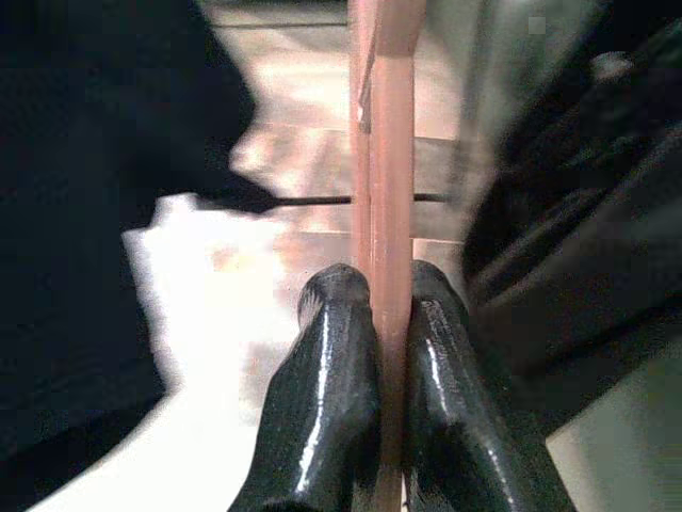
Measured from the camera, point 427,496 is 6.2 cm away.
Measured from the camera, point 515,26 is 80.3 cm away.
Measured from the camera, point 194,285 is 87.4 cm away.
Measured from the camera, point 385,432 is 7.3 cm away.
